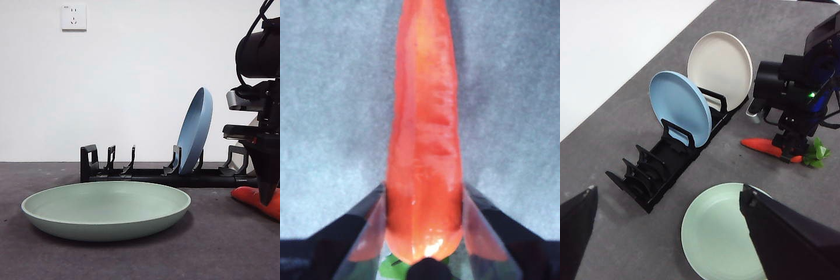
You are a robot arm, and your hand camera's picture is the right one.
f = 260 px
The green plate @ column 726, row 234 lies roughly 44.3 cm from the fingertips.
